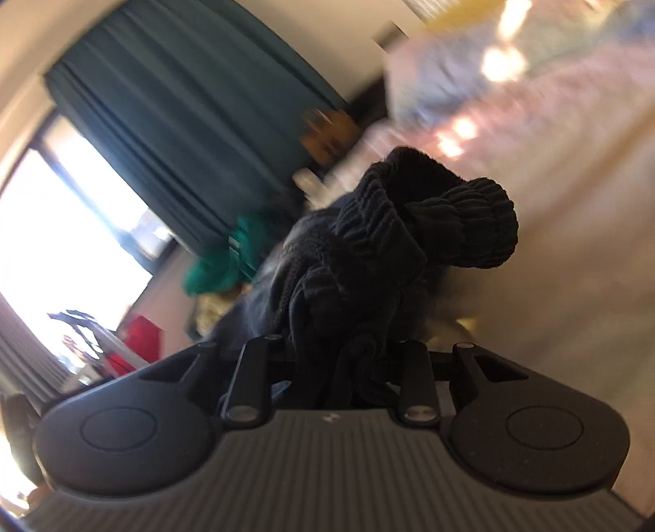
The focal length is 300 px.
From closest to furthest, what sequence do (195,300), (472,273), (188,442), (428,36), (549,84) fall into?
(188,442), (472,273), (549,84), (428,36), (195,300)

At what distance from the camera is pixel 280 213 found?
1.254 m

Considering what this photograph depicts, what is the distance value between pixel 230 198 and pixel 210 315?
24.58 inches

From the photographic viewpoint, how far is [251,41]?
147.8 centimetres

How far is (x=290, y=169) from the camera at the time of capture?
165.8 cm

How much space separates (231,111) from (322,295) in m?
1.734

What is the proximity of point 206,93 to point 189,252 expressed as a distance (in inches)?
35.28

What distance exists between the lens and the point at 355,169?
645 millimetres

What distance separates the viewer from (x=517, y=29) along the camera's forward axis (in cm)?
36.2

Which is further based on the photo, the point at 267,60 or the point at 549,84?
the point at 267,60

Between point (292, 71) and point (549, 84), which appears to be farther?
point (292, 71)

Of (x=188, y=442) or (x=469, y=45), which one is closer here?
(x=188, y=442)

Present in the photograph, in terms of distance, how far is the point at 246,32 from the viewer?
1.457 m

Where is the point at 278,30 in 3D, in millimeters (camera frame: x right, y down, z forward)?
(-328, -1360, 1465)

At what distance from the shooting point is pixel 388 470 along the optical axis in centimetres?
4.2

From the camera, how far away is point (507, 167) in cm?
28.9

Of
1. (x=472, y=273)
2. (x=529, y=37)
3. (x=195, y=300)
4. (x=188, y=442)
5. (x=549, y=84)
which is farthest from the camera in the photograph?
(x=195, y=300)

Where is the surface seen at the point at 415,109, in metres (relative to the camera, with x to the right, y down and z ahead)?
(0.196, -0.348, 0.650)

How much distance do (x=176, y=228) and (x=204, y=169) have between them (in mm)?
347

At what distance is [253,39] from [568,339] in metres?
2.023

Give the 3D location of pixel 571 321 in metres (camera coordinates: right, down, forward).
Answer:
(0.147, 0.041, 0.143)

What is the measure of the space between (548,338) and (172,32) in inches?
83.55

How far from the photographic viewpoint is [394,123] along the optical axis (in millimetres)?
658
